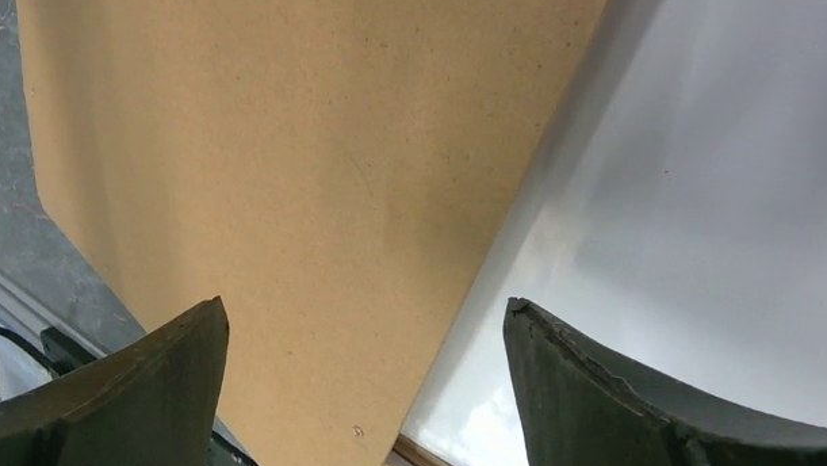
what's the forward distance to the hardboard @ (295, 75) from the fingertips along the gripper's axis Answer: The hardboard: 96 mm.
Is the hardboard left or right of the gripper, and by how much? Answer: My estimate is 25 mm to the left.
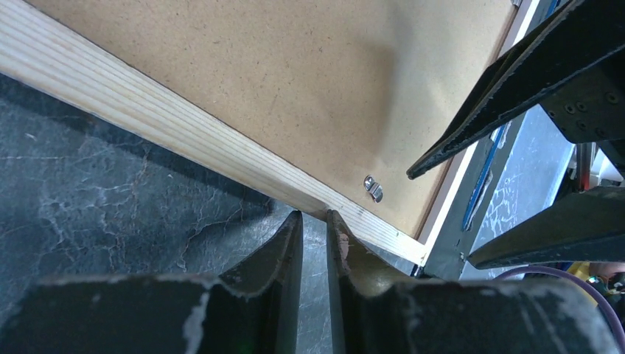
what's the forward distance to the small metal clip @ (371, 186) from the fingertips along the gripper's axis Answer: The small metal clip @ (371, 186): 33 mm.
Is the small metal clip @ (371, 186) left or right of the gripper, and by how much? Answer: My estimate is 34 mm to the right.
